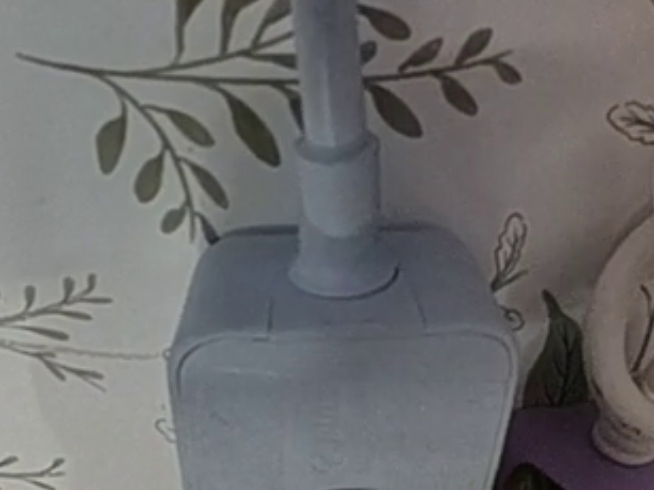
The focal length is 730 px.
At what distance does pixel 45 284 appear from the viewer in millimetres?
110

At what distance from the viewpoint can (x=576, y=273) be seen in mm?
115

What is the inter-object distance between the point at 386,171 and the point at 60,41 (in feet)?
0.161

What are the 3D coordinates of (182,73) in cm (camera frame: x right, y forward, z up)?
(-1.9, 9.5, 2.3)

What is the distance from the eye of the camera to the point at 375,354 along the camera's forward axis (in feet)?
0.280

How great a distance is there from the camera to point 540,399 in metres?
0.128

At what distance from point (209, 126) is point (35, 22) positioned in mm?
28

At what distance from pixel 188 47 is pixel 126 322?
0.047 m

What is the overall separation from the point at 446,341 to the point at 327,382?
1.5 cm

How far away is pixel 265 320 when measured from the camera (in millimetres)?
86

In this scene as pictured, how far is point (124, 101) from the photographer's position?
0.315ft

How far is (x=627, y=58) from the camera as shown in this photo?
0.098 m

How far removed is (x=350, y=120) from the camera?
3.23 inches

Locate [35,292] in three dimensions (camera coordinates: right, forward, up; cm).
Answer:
(-4.7, 11.1, -0.9)

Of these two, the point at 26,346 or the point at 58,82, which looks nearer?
the point at 58,82

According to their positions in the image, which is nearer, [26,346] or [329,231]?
[329,231]
